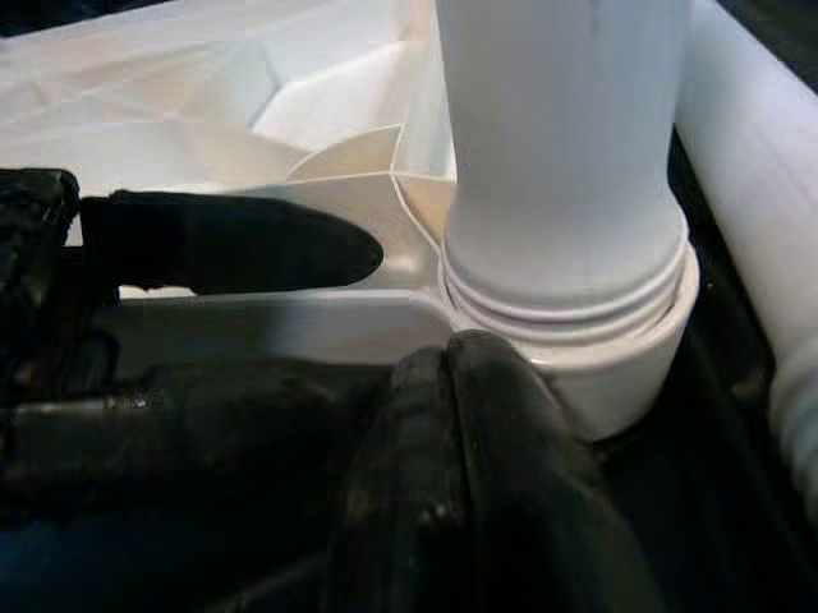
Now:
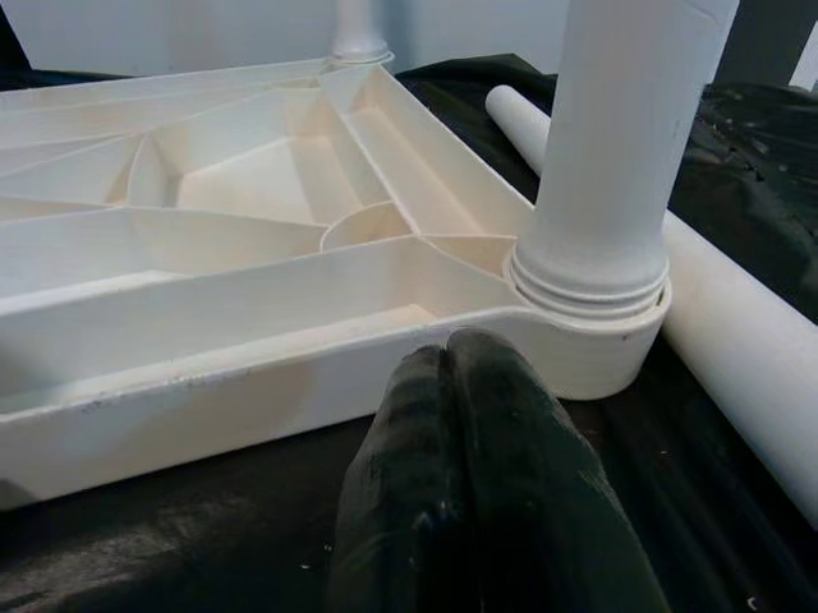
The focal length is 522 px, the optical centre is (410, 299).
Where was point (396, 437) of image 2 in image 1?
on the gripper
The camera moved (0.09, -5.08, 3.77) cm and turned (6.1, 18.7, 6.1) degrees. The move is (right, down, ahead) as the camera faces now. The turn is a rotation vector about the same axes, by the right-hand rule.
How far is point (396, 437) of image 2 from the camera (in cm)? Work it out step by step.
In image 1: it moves with the camera, so can't triangulate
Estimated depth ≈ 6.5 cm
